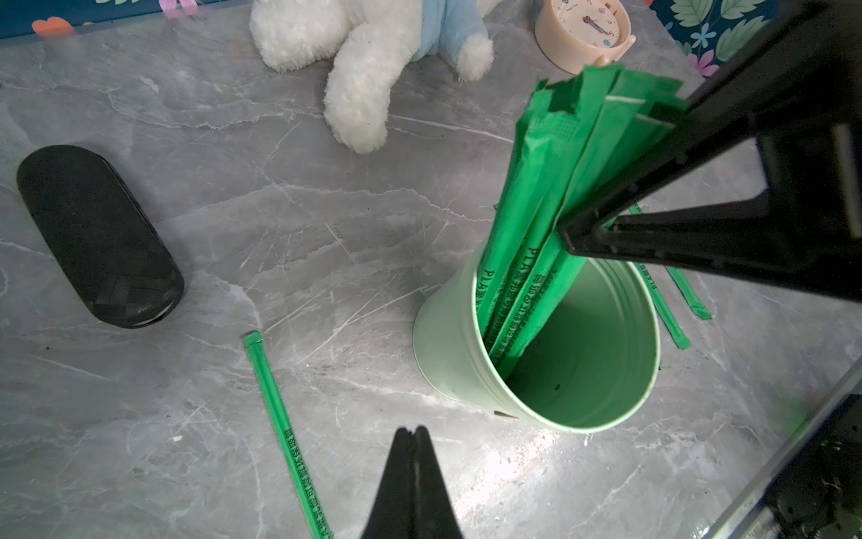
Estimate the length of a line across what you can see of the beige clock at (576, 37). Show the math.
Actual span: about 13.4 cm
Edge pixels: (536, 37), (635, 37)
Span in the image = 635 - 536 = 99 px
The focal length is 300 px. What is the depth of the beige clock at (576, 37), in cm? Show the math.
Depth = focal length * actual span / span in the image = 300 * 13.4 / 99 = 40.6 cm
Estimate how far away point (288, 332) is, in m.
0.270
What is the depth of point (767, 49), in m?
0.066
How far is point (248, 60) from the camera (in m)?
0.342
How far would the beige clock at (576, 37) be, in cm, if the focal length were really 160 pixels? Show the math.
Depth = focal length * actual span / span in the image = 160 * 13.4 / 99 = 21.7 cm
